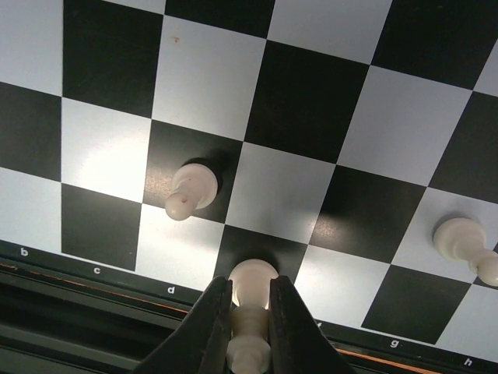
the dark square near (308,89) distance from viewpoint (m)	0.09
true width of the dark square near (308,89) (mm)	31
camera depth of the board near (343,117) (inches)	4
